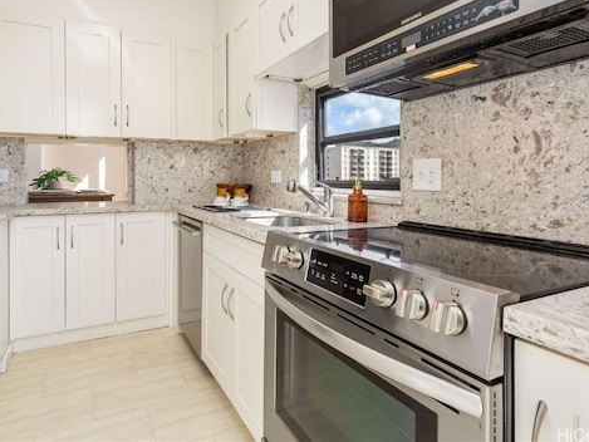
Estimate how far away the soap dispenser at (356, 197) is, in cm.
178.6
